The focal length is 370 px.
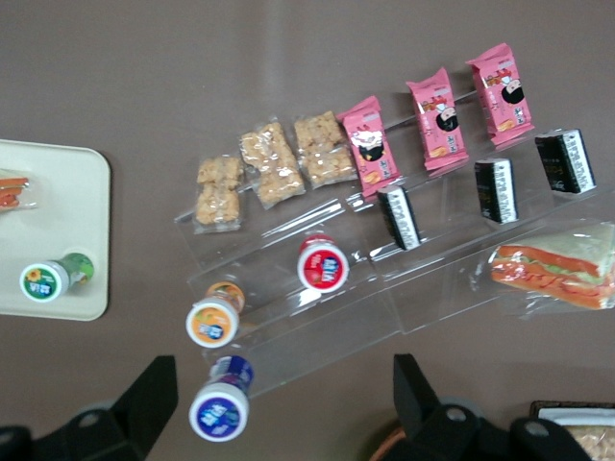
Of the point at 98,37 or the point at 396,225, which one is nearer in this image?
the point at 396,225

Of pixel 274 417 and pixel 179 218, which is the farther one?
pixel 274 417

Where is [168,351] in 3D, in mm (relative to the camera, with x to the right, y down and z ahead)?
(-231, 196, 596)

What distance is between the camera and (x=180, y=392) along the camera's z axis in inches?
23.87

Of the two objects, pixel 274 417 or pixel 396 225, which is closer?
pixel 396 225

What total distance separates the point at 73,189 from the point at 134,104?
0.159 m

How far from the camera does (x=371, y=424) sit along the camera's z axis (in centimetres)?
62.5

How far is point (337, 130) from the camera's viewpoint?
517 mm

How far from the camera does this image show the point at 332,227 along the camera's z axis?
568 millimetres

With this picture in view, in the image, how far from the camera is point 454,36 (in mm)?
534

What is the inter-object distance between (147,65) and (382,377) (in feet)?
1.988

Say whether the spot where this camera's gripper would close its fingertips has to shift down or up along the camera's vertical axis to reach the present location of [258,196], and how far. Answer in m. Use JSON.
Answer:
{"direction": "up", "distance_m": 0.102}

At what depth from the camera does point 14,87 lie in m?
0.533

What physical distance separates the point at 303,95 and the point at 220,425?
1.436ft

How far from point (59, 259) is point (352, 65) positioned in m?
0.535

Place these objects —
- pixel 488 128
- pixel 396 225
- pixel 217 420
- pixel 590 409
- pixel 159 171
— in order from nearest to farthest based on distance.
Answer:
pixel 217 420 → pixel 396 225 → pixel 488 128 → pixel 159 171 → pixel 590 409

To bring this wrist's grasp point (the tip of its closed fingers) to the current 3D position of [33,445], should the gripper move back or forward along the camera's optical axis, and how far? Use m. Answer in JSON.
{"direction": "back", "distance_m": 0.061}

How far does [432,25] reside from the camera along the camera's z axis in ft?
1.743

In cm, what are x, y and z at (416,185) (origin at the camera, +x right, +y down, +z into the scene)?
(15.9, -6.9, 56.1)

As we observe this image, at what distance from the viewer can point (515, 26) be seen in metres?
0.534

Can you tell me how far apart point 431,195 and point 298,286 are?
0.818 feet

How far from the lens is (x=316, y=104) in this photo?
54.4 cm

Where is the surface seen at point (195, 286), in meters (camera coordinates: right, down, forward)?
(-0.182, 0.087, 0.581)

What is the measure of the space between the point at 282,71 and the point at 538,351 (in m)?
0.610

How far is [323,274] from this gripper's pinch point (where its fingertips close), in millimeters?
254

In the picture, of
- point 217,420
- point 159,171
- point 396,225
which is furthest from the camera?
point 159,171

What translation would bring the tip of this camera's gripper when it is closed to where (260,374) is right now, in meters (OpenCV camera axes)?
(-0.073, 0.180, 0.447)
